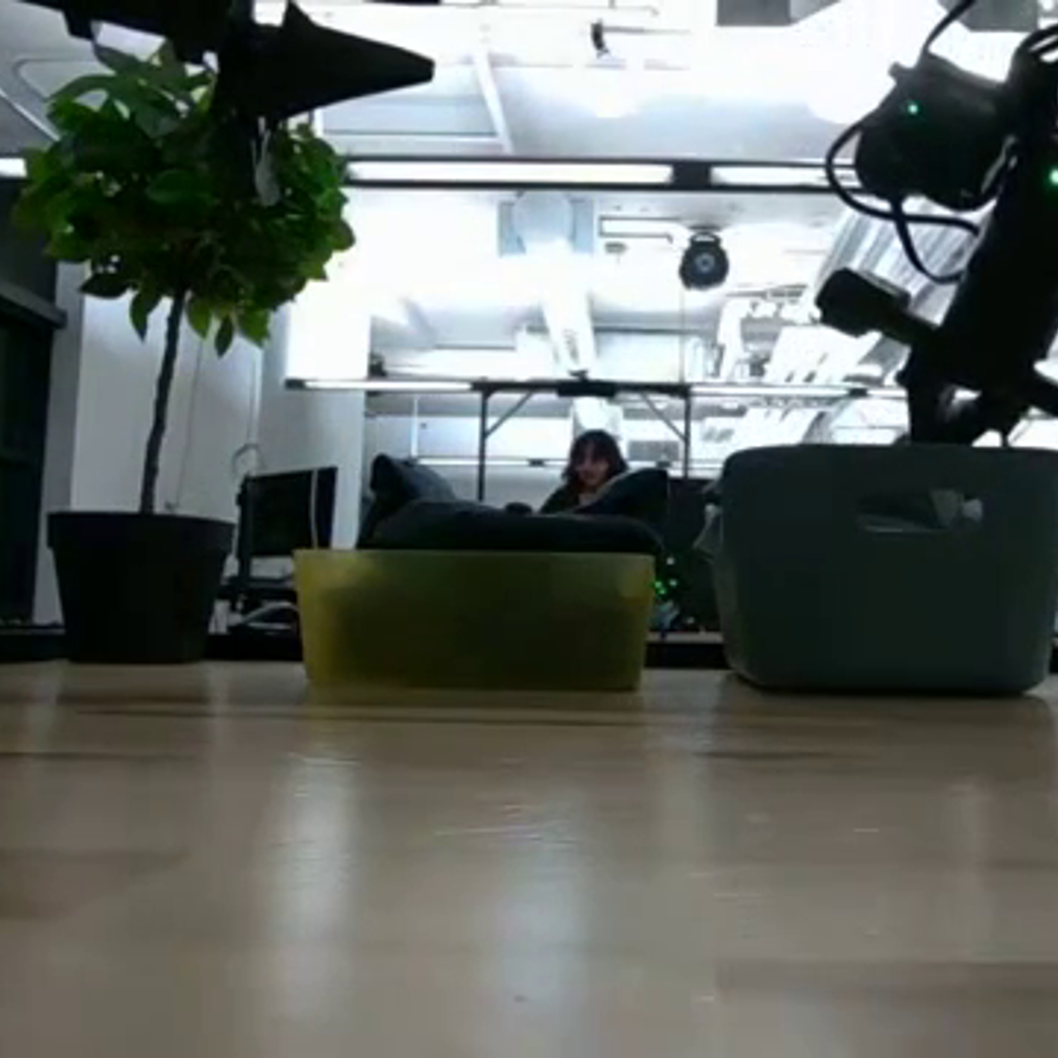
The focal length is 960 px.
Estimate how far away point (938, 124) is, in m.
0.49
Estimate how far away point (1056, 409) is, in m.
0.51
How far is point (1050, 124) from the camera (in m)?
0.50
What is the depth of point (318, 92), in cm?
43.4
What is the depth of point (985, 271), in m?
0.50
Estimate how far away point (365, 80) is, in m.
0.44
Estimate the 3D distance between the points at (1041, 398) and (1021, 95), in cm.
15.5
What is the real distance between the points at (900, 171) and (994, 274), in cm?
7.6
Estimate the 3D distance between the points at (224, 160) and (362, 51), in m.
0.09
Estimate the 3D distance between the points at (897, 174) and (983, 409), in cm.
13.6
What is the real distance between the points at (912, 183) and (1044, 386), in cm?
13.1
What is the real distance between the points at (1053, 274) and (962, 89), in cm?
11.0
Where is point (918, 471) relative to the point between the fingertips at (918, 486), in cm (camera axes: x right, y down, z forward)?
-0.4, -0.8, -1.4
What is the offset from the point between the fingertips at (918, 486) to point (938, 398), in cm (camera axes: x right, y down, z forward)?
-0.3, -4.8, -5.0
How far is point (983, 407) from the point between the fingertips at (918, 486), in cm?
7.2
